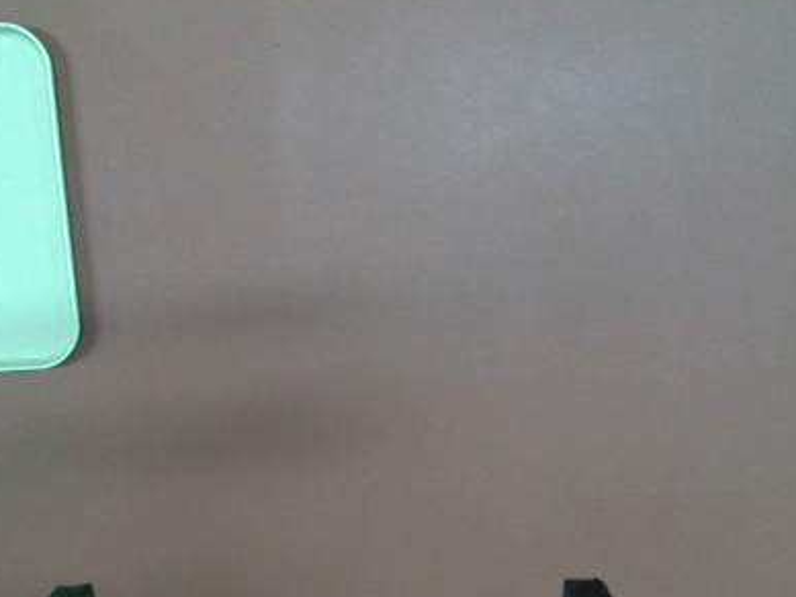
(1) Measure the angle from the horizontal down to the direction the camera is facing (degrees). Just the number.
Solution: 82
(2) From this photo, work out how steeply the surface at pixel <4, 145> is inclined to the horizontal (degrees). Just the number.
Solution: 0
